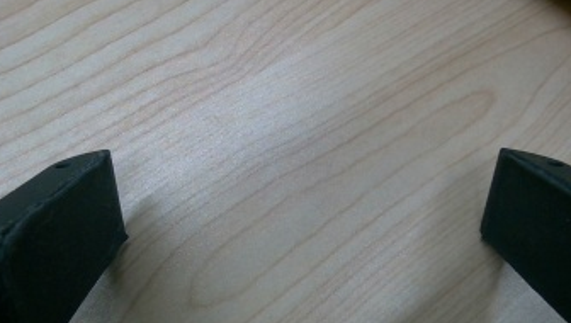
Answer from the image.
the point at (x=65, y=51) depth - 4.6 in.
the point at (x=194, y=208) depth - 3.9 in.
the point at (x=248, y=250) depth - 3.7 in.
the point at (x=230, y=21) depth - 4.9 in.
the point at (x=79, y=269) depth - 2.7 in.
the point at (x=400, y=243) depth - 3.8 in.
